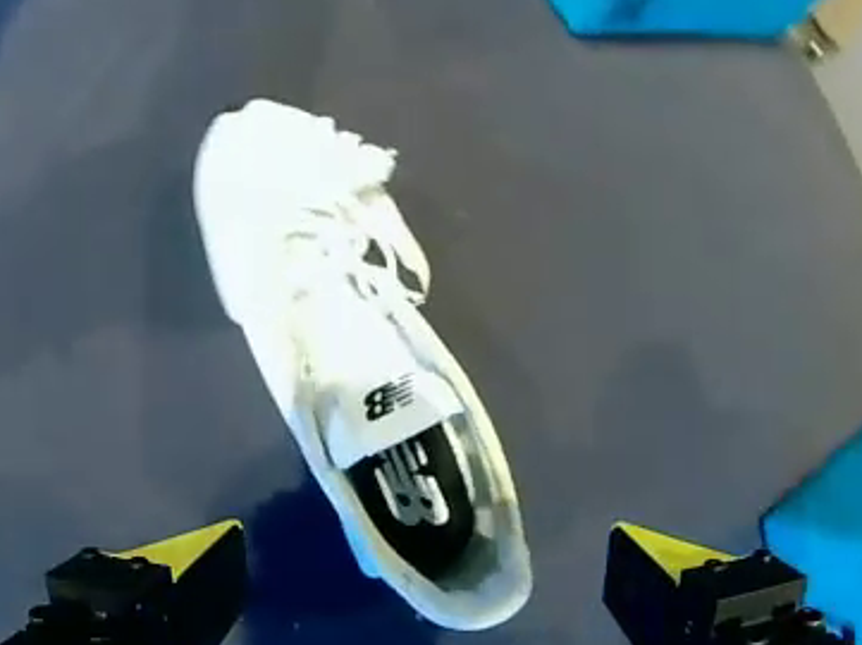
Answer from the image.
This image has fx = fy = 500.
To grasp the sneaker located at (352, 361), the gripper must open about 7 cm.
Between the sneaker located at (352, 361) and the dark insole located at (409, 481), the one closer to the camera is the sneaker.
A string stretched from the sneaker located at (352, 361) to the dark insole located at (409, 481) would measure 9 cm.
